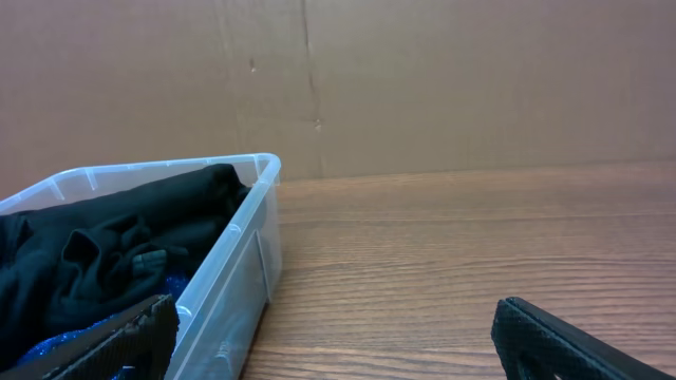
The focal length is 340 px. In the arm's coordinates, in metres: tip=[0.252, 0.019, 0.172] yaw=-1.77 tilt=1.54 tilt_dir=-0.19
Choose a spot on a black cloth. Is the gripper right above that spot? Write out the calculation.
Black cloth: at (92, 251)
Going straight down, the gripper lands: below the image
Gap right in the image ≈ -0.155 m
Gap up in the image ≈ 0.098 m
Image right, in the arm's axes = (cos(yaw), sin(yaw)) = (cos(-1.77), sin(-1.77)) = (-0.198, -0.980)
Image up, in the arm's axes = (-sin(yaw), cos(yaw)) = (0.980, -0.198)
Move = gap right × image right + gap up × image up = -0.155 × (-0.198, -0.980) + 0.098 × (0.980, -0.198) = (0.127, 0.132) m
Target = tip + move = (0.252, 0.019) + (0.127, 0.132) = (0.379, 0.151) m
Length of the move = √(0.127² + 0.132²) = 0.183 m
Lined up (within 0.02 m)? 0.183 ≥ 0.02, so no
